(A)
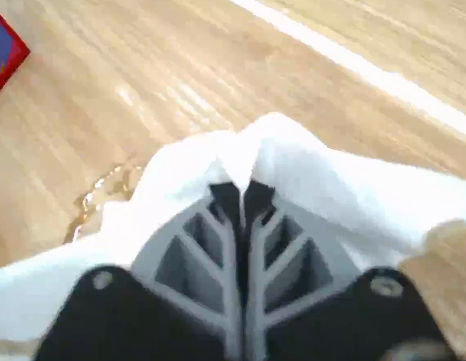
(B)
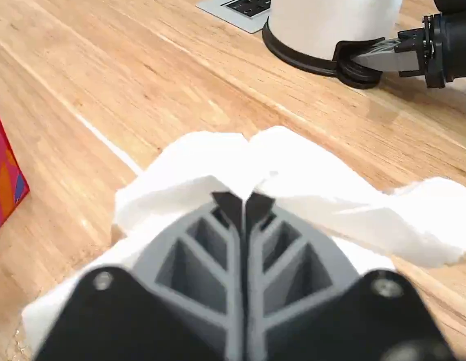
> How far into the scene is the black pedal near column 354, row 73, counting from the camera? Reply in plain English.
It's about 18.2 inches away.
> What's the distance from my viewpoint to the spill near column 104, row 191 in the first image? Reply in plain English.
Maybe 5.3 inches.
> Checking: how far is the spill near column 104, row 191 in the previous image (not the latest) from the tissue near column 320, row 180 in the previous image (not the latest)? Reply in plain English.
About 2.8 inches.
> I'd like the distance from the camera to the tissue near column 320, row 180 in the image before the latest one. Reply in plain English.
Estimated at 4.8 inches.
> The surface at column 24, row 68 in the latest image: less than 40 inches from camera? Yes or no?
yes
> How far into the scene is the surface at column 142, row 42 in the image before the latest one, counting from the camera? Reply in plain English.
Close to 6.4 inches.
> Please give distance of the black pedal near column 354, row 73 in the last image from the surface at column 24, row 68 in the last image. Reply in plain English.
About 15.8 inches apart.
